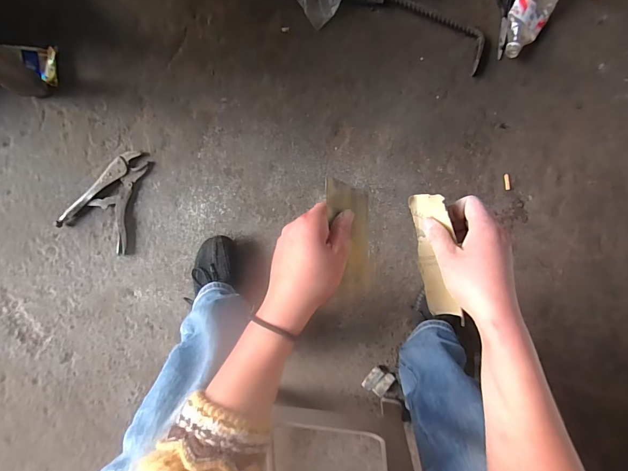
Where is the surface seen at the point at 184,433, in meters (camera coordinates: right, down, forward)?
(-0.094, 0.146, 0.285)

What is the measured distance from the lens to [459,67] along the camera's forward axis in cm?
75.9

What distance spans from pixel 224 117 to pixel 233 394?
61.4 centimetres

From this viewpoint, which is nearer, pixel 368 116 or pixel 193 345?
pixel 193 345

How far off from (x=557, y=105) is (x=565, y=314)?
490mm

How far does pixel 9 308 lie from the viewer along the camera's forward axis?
803 mm

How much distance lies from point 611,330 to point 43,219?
1.293 m

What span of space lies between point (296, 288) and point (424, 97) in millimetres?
633

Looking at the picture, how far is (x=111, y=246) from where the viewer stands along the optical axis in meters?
0.792

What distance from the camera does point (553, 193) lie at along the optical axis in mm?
787

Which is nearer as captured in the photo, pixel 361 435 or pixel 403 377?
pixel 403 377

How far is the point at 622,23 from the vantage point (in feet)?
2.382

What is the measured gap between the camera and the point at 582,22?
726mm

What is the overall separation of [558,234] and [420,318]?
1.243ft

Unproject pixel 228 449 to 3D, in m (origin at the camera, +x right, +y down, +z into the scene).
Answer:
(-0.061, 0.156, 0.279)

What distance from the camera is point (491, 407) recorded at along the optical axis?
32.6cm

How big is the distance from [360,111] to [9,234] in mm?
763

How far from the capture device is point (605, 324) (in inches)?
32.55

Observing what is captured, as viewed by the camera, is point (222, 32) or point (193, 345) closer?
point (193, 345)

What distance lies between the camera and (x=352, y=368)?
84.1 cm

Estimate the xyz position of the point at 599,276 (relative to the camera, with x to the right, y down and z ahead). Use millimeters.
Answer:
(681, 97, 812)
